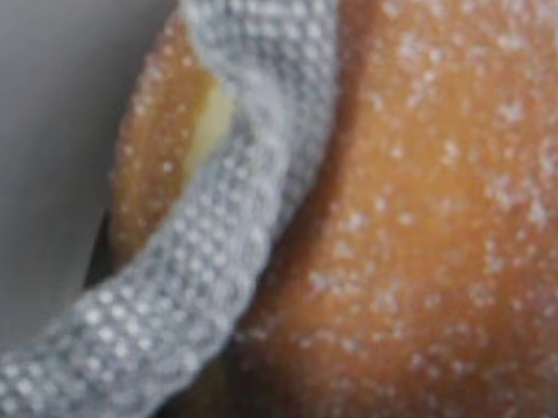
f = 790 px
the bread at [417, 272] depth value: 78 millimeters
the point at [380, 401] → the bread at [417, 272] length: 15 millimeters
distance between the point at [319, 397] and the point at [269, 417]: 6 millimeters
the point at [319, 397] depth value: 82 millimeters
